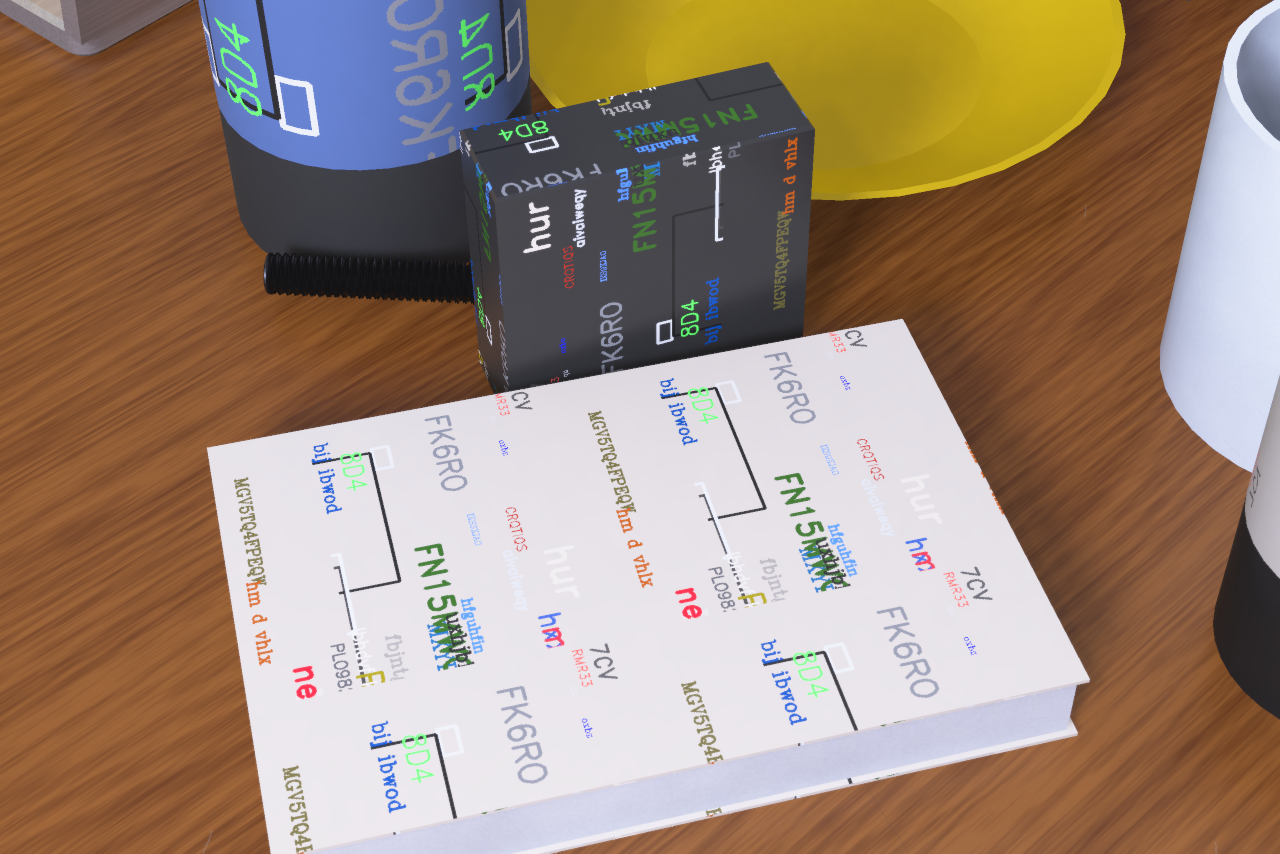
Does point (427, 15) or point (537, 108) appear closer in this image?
point (427, 15)

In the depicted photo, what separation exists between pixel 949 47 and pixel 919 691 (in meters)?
0.269

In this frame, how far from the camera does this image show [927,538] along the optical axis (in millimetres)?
491

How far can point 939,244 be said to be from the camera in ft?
1.963

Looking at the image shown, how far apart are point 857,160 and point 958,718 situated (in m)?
0.213

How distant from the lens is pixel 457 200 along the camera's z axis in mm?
578

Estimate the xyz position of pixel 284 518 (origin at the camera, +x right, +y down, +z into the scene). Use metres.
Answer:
(-0.084, 0.022, 0.498)

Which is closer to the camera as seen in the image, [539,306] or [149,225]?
[539,306]

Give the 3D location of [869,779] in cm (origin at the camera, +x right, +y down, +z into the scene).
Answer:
(5.1, 7.8, 46.7)

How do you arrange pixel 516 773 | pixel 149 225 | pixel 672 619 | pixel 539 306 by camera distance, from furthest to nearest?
pixel 149 225 > pixel 539 306 > pixel 672 619 > pixel 516 773

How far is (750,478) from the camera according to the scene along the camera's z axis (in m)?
0.506

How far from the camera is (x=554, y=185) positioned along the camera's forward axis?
494mm

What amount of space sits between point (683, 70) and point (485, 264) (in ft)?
0.518

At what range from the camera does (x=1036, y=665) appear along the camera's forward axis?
464 millimetres

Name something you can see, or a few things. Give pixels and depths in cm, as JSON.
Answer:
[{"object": "book", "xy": [628, 603], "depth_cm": 47.8}]

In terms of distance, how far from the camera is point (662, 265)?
1.713 feet

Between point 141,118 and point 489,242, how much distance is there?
18.6 cm

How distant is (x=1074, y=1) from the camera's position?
64.9 cm
